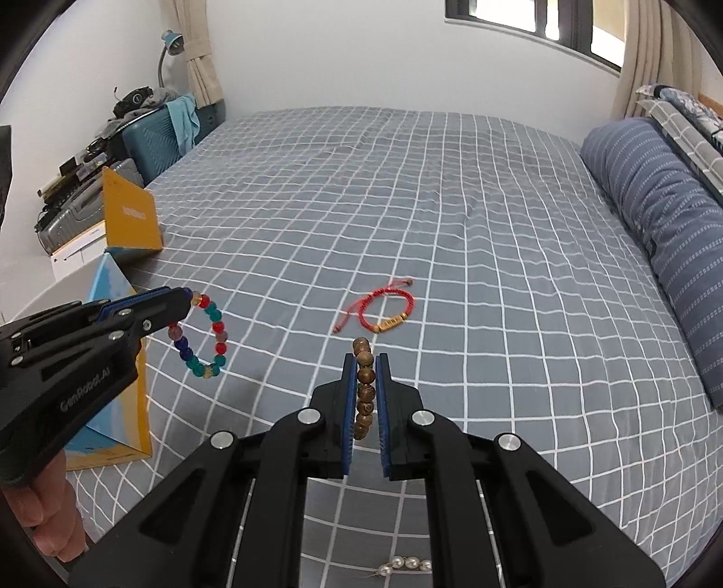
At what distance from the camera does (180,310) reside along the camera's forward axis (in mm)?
130

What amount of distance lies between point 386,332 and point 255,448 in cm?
24.1

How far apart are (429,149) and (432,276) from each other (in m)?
0.501

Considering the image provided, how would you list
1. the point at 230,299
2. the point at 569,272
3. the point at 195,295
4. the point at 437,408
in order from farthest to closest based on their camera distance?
the point at 569,272, the point at 230,299, the point at 437,408, the point at 195,295

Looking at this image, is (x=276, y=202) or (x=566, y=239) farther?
(x=276, y=202)

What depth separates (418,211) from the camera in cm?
48.3

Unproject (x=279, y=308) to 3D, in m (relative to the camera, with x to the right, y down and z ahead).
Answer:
(-0.108, 0.017, 0.327)

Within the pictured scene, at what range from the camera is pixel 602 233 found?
450mm

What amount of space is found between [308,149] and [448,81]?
0.561m

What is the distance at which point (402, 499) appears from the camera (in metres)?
0.183

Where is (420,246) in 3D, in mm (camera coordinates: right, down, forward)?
(79, -73, 410)

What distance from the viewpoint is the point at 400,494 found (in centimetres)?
18.6

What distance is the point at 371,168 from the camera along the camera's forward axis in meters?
0.616

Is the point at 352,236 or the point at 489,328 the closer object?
the point at 489,328

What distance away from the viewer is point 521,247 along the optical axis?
414 millimetres

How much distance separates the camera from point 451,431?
6.6 cm

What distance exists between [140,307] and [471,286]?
35.0cm
